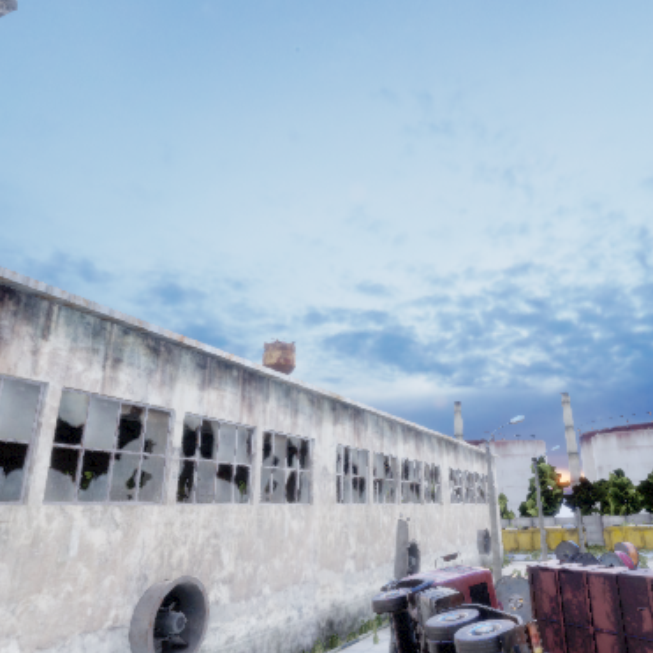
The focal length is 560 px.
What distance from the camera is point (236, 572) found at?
18.7 m

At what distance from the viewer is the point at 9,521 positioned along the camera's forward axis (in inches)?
504

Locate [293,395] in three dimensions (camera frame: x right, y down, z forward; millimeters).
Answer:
(-1135, 2793, 23195)

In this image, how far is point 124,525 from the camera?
15257 mm

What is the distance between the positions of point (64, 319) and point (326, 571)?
15036mm

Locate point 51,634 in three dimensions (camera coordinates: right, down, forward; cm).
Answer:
(-572, 662, 1326)

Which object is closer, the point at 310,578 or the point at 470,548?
the point at 310,578

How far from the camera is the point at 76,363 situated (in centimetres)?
1469

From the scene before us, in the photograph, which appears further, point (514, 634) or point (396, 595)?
point (396, 595)

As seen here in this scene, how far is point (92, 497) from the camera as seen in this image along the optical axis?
36.9m

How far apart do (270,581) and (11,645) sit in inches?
362

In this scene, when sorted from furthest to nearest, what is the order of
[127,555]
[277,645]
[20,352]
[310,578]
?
[310,578], [277,645], [127,555], [20,352]

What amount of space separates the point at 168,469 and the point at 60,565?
149 inches

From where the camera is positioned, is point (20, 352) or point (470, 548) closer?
point (20, 352)

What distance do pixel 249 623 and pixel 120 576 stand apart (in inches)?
230

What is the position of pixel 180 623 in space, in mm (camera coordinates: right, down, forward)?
(-3608, 7721, 15493)

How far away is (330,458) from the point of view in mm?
25166

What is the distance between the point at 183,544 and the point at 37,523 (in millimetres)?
4665

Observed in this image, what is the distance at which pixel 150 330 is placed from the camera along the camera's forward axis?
16331mm

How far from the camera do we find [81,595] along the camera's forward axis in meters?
14.0

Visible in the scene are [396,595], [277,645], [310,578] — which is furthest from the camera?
[310,578]

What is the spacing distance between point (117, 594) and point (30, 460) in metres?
4.06

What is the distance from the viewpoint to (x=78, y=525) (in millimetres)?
14148
